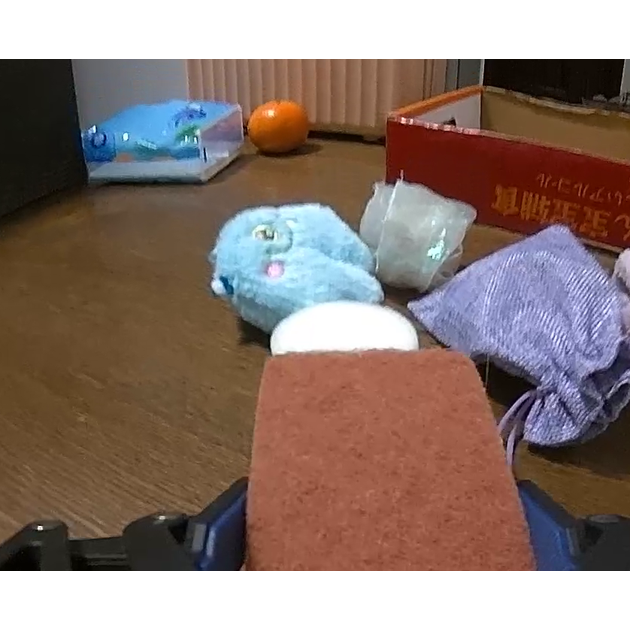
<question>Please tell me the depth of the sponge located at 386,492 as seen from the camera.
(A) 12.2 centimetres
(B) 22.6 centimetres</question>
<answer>(A) 12.2 centimetres</answer>
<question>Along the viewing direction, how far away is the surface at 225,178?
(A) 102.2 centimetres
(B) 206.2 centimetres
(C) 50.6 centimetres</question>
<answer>(C) 50.6 centimetres</answer>
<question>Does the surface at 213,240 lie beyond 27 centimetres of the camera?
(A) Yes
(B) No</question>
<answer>(A) Yes</answer>
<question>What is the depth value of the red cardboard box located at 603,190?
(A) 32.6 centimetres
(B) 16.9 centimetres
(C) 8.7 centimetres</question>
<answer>(A) 32.6 centimetres</answer>
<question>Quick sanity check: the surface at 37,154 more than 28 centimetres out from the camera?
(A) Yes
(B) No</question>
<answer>(A) Yes</answer>
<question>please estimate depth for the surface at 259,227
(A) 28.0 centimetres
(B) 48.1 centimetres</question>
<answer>(A) 28.0 centimetres</answer>
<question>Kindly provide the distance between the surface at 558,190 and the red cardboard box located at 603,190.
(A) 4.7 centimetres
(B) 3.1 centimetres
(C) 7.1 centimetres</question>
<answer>(B) 3.1 centimetres</answer>
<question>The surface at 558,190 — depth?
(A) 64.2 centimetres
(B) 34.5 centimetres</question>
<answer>(B) 34.5 centimetres</answer>
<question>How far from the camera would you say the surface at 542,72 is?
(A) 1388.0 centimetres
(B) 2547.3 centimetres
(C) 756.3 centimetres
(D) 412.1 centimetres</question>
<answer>(D) 412.1 centimetres</answer>
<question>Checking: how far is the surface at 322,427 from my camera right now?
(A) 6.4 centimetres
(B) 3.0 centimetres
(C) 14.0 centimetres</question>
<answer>(C) 14.0 centimetres</answer>
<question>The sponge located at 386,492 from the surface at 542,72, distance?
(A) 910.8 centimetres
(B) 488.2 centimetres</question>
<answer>(B) 488.2 centimetres</answer>
